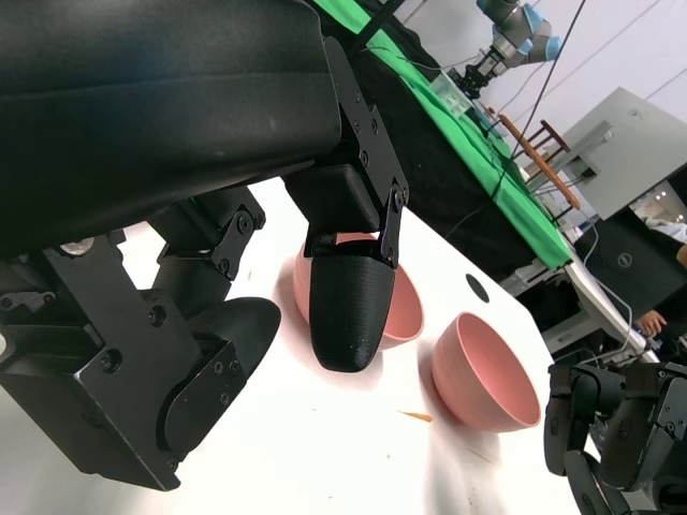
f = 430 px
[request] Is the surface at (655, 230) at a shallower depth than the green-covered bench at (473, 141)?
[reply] No.
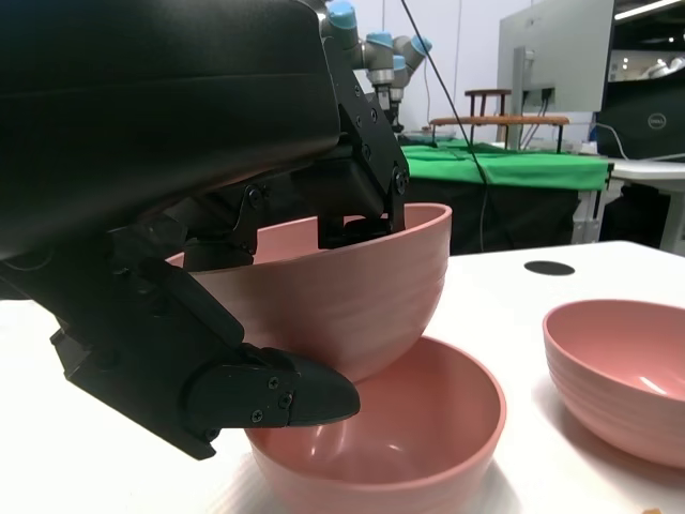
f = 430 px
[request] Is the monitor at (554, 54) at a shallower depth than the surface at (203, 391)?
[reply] No.
